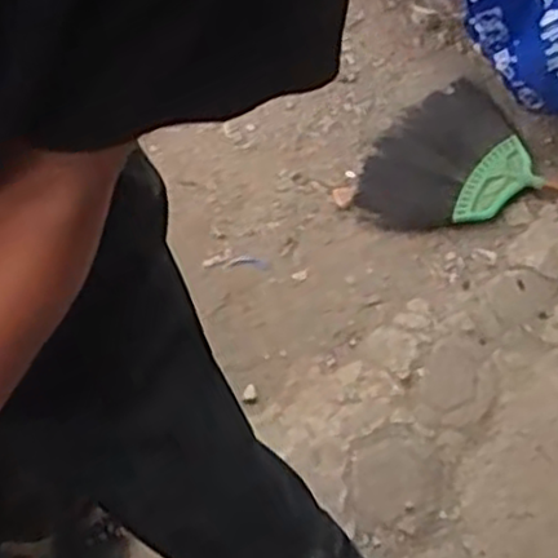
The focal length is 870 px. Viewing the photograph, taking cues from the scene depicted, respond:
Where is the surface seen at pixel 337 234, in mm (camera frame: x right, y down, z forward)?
(107, -81, 1565)

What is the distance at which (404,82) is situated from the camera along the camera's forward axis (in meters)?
1.744

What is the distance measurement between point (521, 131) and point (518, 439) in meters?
0.617

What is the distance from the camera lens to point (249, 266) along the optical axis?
153.0 centimetres

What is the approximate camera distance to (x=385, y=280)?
1.466 m

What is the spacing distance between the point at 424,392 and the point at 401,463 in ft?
0.401

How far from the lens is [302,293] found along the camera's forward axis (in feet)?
4.980

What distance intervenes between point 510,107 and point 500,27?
0.715 ft

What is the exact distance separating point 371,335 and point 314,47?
3.722 ft

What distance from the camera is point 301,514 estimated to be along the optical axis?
2.734 feet

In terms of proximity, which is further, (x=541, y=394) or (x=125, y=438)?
(x=541, y=394)

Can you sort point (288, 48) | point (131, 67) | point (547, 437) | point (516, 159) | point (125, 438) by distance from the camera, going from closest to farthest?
point (131, 67)
point (288, 48)
point (125, 438)
point (547, 437)
point (516, 159)

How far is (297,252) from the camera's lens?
1.561 metres

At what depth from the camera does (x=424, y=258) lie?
153.2 centimetres

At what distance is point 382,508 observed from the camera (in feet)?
4.242

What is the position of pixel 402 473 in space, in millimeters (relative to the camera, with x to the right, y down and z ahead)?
(186, 291, 1317)

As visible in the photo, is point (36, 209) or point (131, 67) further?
point (36, 209)

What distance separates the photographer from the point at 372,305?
147.3 centimetres

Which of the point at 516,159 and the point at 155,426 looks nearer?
the point at 155,426

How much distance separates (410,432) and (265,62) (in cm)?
108.5

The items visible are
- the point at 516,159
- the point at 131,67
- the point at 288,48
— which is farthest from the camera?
the point at 516,159

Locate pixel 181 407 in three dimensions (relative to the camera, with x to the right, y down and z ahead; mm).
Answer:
(-72, 95, 651)

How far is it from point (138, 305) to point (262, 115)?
1110 millimetres
